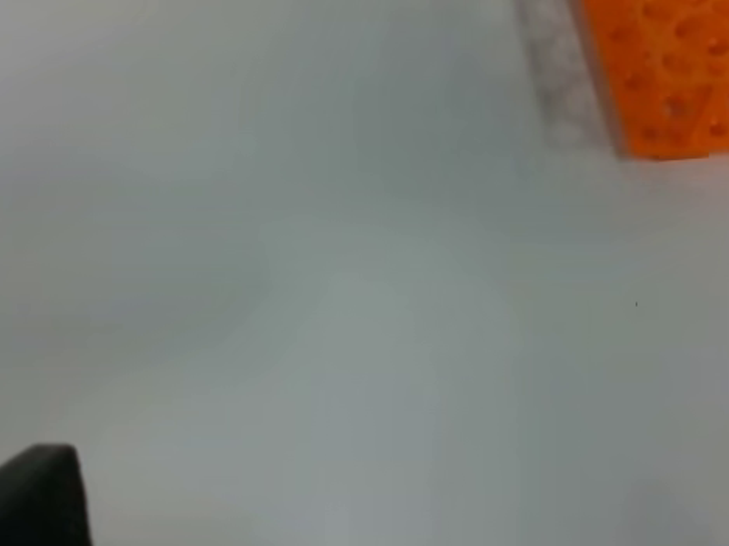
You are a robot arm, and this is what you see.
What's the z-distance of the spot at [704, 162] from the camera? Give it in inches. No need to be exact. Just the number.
18

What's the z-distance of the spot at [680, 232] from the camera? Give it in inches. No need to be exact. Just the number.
17

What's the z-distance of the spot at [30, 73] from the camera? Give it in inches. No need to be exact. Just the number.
19

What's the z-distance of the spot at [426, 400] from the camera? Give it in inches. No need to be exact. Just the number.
15

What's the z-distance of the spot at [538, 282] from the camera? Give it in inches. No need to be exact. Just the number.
17

